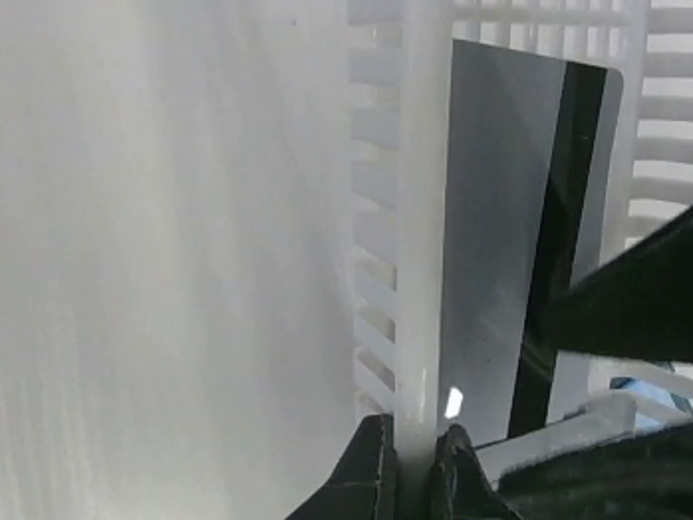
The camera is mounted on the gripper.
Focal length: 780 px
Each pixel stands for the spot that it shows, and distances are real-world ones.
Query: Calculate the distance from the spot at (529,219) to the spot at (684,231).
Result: ~1.5in
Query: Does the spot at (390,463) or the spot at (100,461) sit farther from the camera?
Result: The spot at (100,461)
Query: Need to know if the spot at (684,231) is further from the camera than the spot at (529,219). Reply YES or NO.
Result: NO
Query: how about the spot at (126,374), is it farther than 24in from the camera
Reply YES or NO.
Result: NO
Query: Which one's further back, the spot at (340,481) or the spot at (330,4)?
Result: The spot at (330,4)
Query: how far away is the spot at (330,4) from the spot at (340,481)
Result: ~8.6in
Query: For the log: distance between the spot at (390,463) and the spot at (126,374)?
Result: ~5.9in
